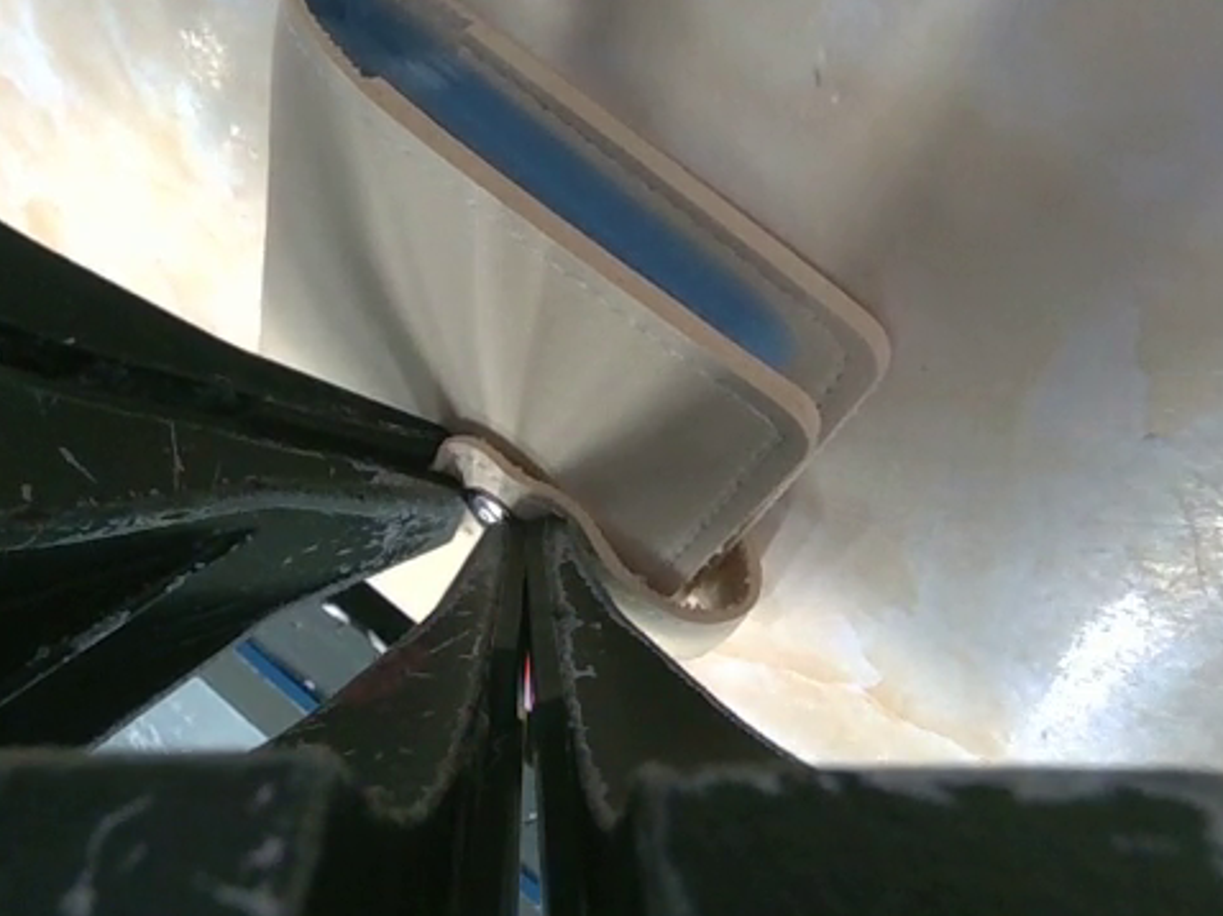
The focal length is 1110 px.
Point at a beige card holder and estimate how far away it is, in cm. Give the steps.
Position in the image: (518, 285)
Endpoints: (271, 120), (806, 456)
Size in the image = √((806 - 271)² + (456 - 120)²) = 632 px
Real size ≈ 7.3 cm
Depth = focal length · real size / size in the image = 1110 · 7.3 / 632 = 12.8 cm
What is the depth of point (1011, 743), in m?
0.140
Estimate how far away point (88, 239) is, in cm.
22.8
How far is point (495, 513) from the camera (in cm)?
14.5
